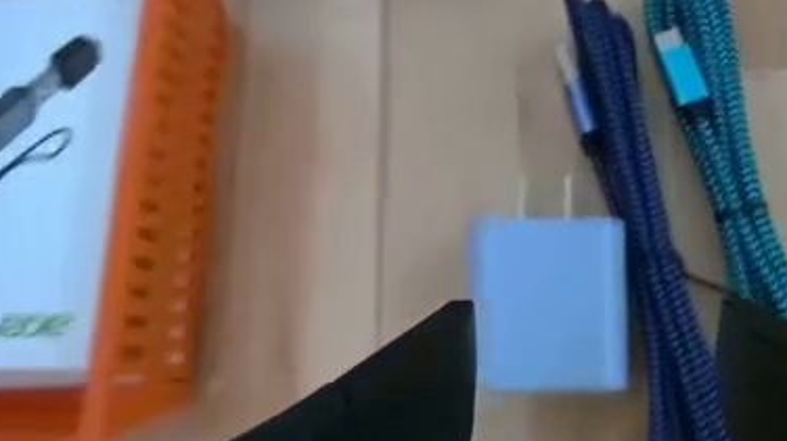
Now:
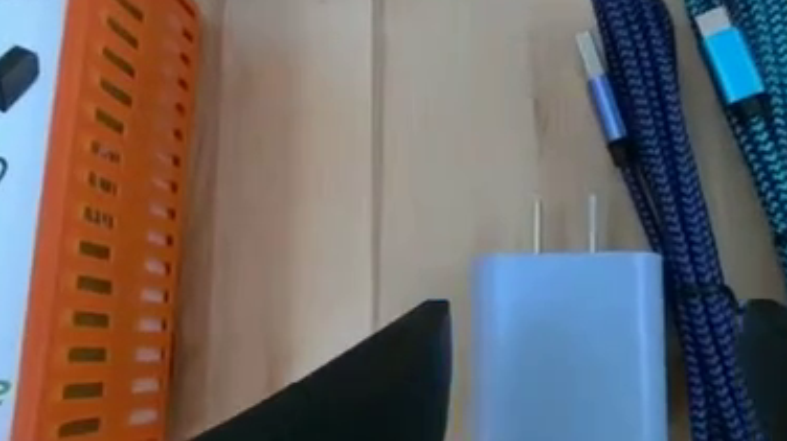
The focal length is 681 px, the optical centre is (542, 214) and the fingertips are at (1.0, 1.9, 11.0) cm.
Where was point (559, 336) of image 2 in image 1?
[539, 285]
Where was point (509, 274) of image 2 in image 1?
[498, 235]
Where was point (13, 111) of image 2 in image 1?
[78, 90]
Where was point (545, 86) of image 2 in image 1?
[527, 87]
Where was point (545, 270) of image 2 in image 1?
[528, 233]
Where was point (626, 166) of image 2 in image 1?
[595, 154]
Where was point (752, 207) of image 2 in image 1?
[696, 187]
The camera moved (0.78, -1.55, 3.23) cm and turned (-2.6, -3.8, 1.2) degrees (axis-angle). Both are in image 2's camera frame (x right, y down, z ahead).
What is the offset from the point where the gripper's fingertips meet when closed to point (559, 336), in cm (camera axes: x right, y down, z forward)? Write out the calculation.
Same point in image 1: (539, 285)
Lens distortion: small
Without the rotation = (539, 285) rotated by (2.6, 3.8, -1.2) degrees = (585, 254)
Parallax in y = 254 − 336 = -82 px
Pixels from centre = 254 − 214 = 40 px
Depth = (focal length × move down − pixels from centre × move ahead) / parallax = (681 × (-1.55) − 40 × 3.23) / (-82) = (-1055.55 − 129.2) / (-82) = -1184.75 / (-82) = 14.4 cm
Right of the camera = (x − centre x) × depth / focal length = (559 − 542) × 14.4 / 681 = 0.4 cm
Down from the camera = (y − centre y) × depth / focal length = (336 − 214) × 14.4 / 681 = 2.6 cm
Offset = (right, down, depth) − fingertips = (0.4, 2.6, 14.4) − (1.0, 1.9, 11.0) = (-0.6, 0.7, 3.4) cm
Between the fingers? no
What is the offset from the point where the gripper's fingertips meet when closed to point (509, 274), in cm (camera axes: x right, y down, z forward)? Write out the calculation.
Same point in image 1: (498, 235)
Lens distortion: small
Without the rotation = (498, 235) rotated by (2.6, 3.8, -1.2) degrees = (543, 205)
Parallax in y = 205 − 274 = -69 px
Pixels from centre = 205 − 214 = -9 px
Depth = (focal length × move down − pixels from centre × move ahead) / parallax = (681 × (-1.55) − (-9) × 3.23) / (-69) = (-1055.55 − (-29.07)) / (-69) = -1026.48 / (-69) = 14.9 cm
Right of the camera = (x − centre x) × depth / focal length = (509 − 542) × 14.9 / 681 = -0.7 cm
Down from the camera = (y − centre y) × depth / focal length = (274 − 214) × 14.9 / 681 = 1.3 cm
Offset = (right, down, depth) − fingertips = (-0.7, 1.3, 14.9) − (1.0, 1.9, 11.0) = (-1.7, -0.6, 3.9) cm
Between the fingers? no
